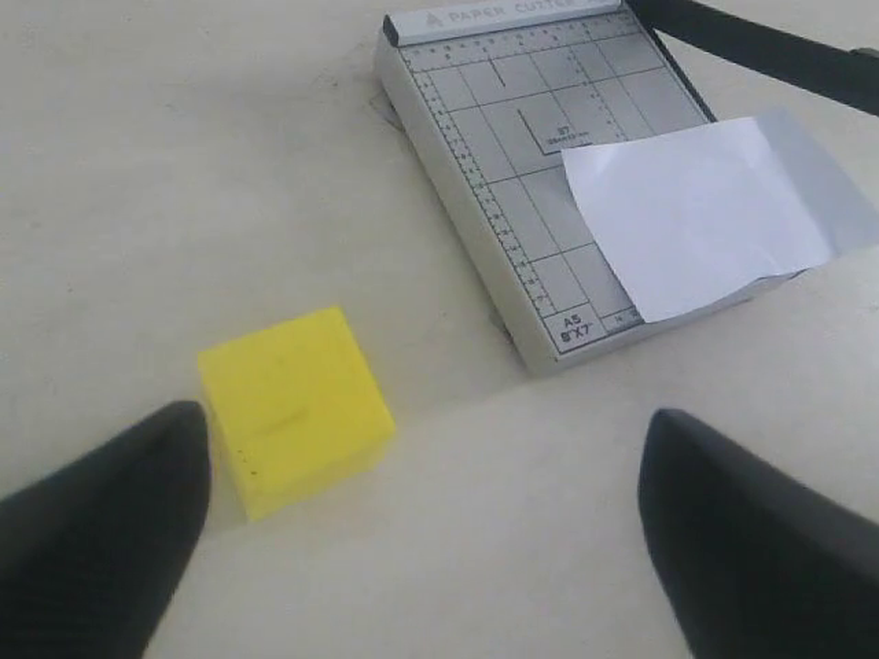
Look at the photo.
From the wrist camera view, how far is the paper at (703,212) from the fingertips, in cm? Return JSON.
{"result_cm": 31.2}
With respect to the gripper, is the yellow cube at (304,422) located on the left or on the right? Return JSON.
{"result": "left"}
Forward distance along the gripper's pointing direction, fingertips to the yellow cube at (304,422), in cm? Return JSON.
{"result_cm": 12.1}
